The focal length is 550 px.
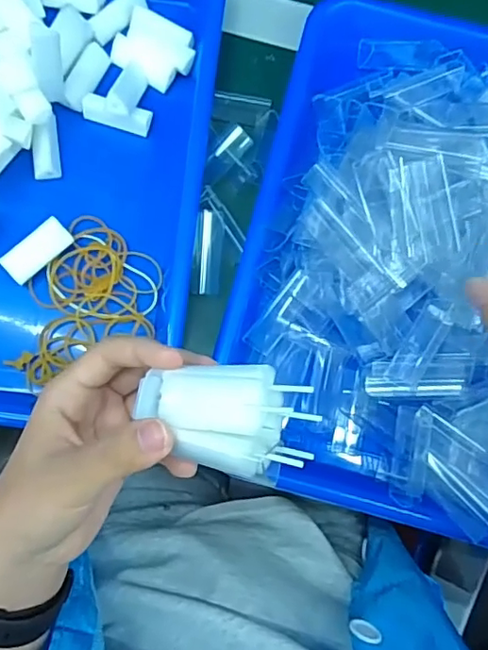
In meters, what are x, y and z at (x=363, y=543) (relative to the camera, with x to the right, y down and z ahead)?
(0.104, 0.192, 0.489)

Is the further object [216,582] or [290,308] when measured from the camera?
[216,582]

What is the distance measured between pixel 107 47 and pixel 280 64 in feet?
0.41

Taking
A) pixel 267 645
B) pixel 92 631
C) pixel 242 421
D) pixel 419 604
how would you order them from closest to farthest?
1. pixel 242 421
2. pixel 92 631
3. pixel 267 645
4. pixel 419 604

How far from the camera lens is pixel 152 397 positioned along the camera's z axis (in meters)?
0.23

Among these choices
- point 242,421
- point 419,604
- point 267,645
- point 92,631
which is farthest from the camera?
point 419,604

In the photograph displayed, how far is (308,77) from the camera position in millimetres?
374

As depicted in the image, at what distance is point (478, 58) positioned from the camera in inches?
15.64

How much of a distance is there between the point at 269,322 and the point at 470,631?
48.3 cm

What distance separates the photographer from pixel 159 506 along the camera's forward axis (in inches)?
19.18

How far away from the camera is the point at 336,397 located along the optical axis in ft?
1.13

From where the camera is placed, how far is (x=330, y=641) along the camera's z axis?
383 mm

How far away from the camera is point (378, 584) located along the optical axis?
408 millimetres

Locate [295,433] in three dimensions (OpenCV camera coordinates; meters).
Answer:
(0.031, 0.067, 0.340)

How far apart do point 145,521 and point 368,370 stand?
25.8cm

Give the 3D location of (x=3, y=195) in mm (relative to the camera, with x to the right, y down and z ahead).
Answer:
(-163, -87, 360)

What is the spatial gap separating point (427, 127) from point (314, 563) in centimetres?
33.3

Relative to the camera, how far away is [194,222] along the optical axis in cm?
34.5

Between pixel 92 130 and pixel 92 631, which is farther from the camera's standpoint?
pixel 92 130

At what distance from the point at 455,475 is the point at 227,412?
0.580 ft

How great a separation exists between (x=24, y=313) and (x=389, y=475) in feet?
0.81

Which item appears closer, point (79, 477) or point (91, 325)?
point (79, 477)

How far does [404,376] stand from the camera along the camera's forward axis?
0.34 meters
